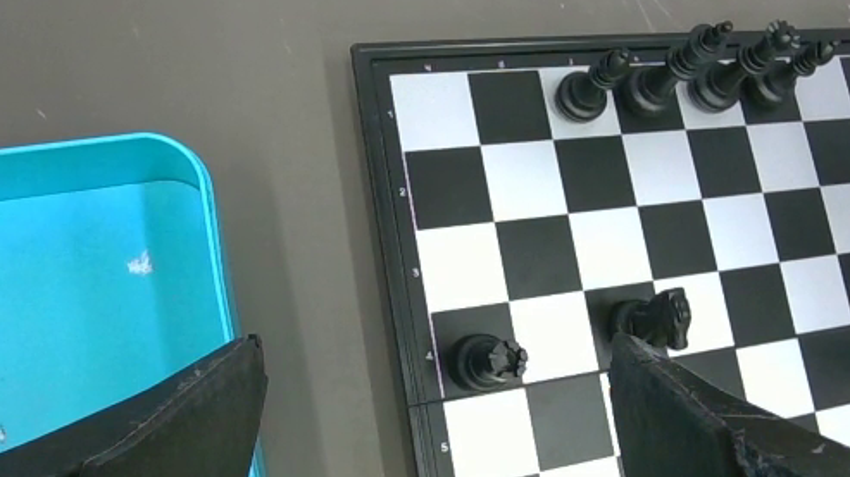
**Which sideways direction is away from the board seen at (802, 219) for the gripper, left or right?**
left

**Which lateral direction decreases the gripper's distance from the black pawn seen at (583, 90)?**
right

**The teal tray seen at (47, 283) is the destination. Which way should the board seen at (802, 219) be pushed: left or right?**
left

